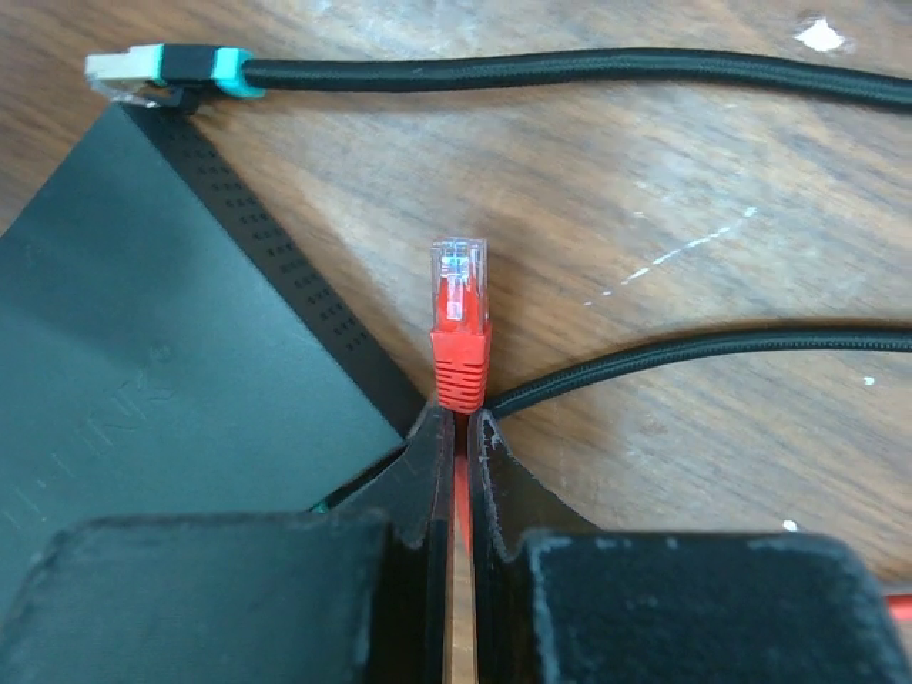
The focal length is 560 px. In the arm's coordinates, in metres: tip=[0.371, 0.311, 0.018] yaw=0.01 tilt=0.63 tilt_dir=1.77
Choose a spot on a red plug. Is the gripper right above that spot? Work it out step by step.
Red plug: pixel (460, 335)
Going straight down, the gripper lands at: (465, 409)
Error right in the picture: about 0.002 m
Error up in the picture: about 0.026 m
Picture right, in the arm's axes = (cos(yaw), sin(yaw)) = (cos(0.01), sin(0.01)) = (1.000, 0.010)
Picture up, in the arm's axes = (-sin(yaw), cos(yaw)) = (-0.010, 1.000)
Move = error right * picture right + error up * picture up = 0.002 * (1.000, 0.010) + 0.026 * (-0.010, 1.000) = (0.002, 0.026) m
New position = tip + move = (0.371, 0.311) + (0.002, 0.026) = (0.373, 0.337) m
Distance to move = sqrt(0.002^2 + 0.026^2) = 0.026 m
Lined up (within 0.02 m)? 0.026 >= 0.02, so no
